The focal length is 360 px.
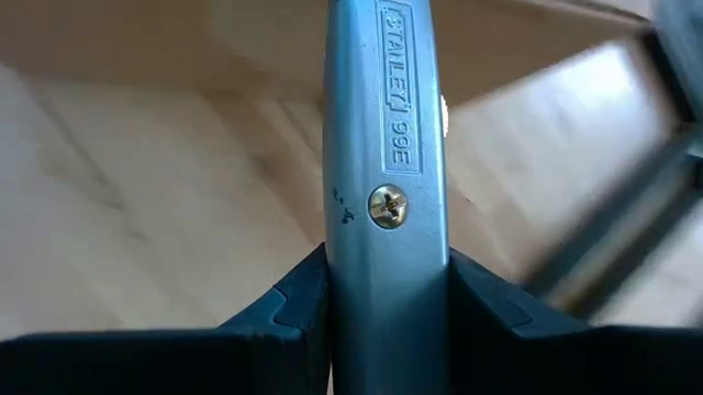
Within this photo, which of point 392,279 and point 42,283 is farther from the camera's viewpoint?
point 42,283

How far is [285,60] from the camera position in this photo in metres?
0.209

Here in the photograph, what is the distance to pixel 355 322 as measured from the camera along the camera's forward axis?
0.256ft

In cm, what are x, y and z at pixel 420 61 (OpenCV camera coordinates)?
(1.7, -3.5, 9.0)

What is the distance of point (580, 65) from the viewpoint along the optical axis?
357mm

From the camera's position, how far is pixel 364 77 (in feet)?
0.284

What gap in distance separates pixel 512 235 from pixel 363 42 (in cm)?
29.2

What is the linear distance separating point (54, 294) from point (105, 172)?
8.5 centimetres

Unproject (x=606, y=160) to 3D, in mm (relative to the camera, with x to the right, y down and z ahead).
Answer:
(262, -39, 363)

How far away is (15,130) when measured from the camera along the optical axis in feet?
0.736

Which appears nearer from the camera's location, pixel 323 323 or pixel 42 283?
pixel 323 323

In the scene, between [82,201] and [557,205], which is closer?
[82,201]

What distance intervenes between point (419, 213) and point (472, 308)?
24 mm

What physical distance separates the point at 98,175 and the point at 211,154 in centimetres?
7.3

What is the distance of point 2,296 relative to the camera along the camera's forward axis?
22.1 centimetres

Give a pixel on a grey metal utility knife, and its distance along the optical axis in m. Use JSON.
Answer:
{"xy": [383, 154], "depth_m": 0.084}

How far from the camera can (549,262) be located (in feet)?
1.106

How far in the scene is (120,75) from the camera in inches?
9.20
